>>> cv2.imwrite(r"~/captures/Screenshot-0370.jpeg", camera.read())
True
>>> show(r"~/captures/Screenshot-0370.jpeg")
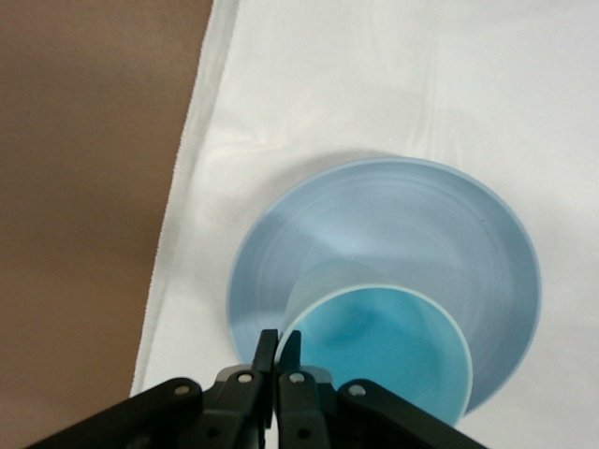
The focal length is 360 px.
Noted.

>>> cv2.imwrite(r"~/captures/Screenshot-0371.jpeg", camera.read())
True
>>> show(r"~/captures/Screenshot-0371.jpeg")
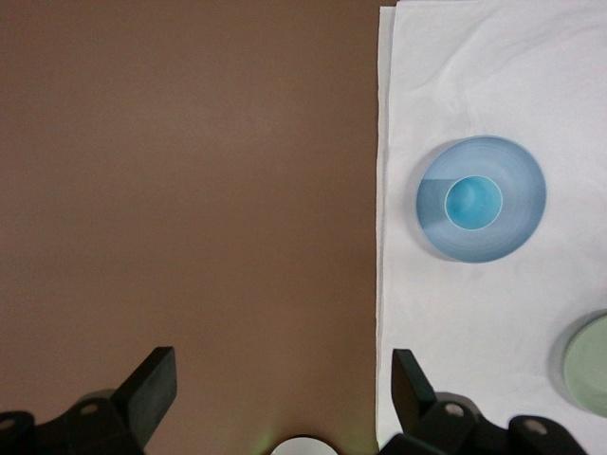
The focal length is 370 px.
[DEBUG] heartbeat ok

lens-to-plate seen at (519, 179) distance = 56.4 centimeters
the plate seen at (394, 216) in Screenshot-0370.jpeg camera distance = 22.9 centimeters
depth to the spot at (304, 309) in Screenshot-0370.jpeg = 14.4 centimeters
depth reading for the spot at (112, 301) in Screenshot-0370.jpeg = 25.6 centimeters
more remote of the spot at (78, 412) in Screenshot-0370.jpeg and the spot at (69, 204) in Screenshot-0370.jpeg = The spot at (78, 412) in Screenshot-0370.jpeg
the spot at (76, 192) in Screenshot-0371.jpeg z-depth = 62.1 centimeters
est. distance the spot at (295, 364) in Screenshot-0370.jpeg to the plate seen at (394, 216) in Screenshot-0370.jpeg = 12.8 centimeters
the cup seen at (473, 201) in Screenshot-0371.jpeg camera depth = 57.5 centimeters
